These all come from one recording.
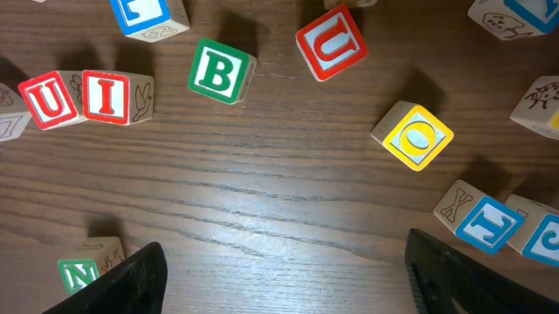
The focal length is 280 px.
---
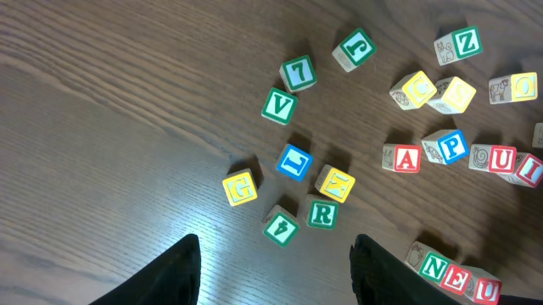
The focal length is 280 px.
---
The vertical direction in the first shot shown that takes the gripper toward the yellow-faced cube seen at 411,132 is up.
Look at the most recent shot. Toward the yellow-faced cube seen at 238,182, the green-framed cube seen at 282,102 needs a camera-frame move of 2 inches left, 3 inches down and 0 inches forward.
